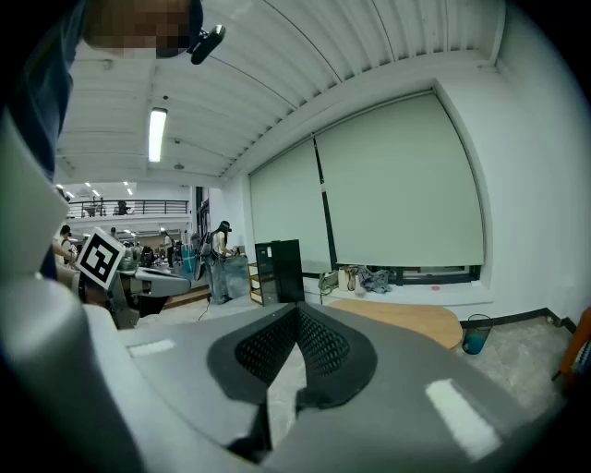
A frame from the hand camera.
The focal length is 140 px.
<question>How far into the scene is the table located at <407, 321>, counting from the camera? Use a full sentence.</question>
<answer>The table located at <407, 321> lies at roughly 0.66 m from the camera.</answer>
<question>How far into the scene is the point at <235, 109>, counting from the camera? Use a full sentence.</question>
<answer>The point at <235, 109> lies at roughly 1.39 m from the camera.</answer>
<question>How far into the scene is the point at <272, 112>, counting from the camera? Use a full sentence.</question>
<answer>The point at <272, 112> lies at roughly 1.57 m from the camera.</answer>
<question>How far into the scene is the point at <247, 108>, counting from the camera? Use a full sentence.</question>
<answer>The point at <247, 108> lies at roughly 1.42 m from the camera.</answer>
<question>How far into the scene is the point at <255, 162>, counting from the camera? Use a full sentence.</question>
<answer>The point at <255, 162> lies at roughly 2.41 m from the camera.</answer>
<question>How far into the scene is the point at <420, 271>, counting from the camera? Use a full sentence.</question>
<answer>The point at <420, 271> lies at roughly 1.32 m from the camera.</answer>
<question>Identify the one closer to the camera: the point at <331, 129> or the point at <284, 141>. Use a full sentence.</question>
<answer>In the comparison between the point at <331, 129> and the point at <284, 141>, the closer to the camera is the point at <331, 129>.</answer>
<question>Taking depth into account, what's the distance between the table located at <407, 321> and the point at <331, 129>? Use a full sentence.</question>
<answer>distance from the table located at <407, 321> to the point at <331, 129> is roughly 2.19 m</answer>
